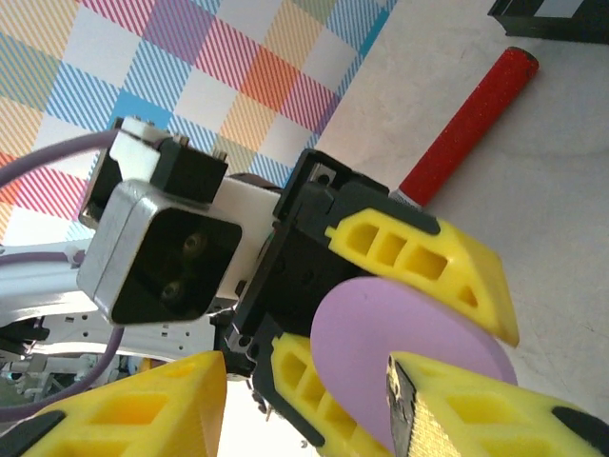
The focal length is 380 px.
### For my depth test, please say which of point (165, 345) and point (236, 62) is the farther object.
point (236, 62)

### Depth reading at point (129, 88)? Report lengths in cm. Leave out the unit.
61.5

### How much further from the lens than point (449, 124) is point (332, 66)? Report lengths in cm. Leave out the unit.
30.1

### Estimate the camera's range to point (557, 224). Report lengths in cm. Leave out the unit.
33.3

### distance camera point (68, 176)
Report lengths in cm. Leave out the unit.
62.1

